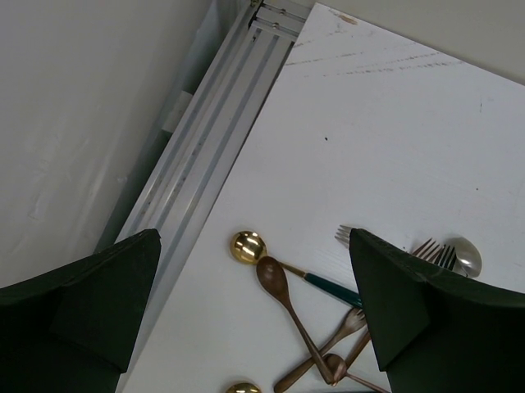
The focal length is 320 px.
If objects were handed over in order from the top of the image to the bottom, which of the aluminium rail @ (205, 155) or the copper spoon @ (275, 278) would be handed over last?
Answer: The copper spoon.
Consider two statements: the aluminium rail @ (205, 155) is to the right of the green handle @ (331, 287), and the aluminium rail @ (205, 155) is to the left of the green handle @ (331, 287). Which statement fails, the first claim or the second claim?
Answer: The first claim.
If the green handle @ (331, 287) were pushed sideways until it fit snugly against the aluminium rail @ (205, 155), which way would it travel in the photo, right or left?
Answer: Left.
